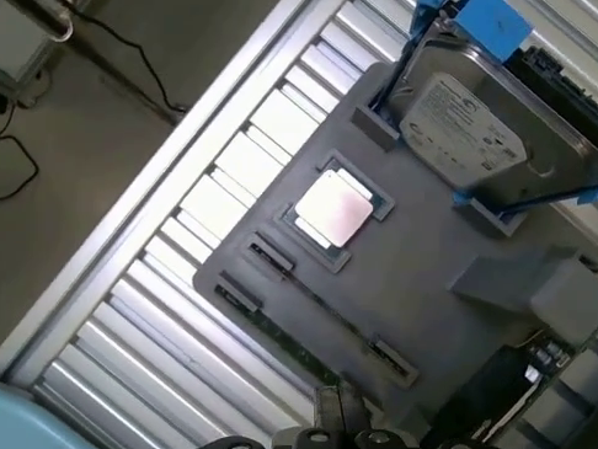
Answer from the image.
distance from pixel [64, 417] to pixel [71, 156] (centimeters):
101.0
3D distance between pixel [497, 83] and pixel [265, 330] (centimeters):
20.2
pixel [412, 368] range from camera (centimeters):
31.6
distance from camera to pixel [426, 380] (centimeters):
33.3
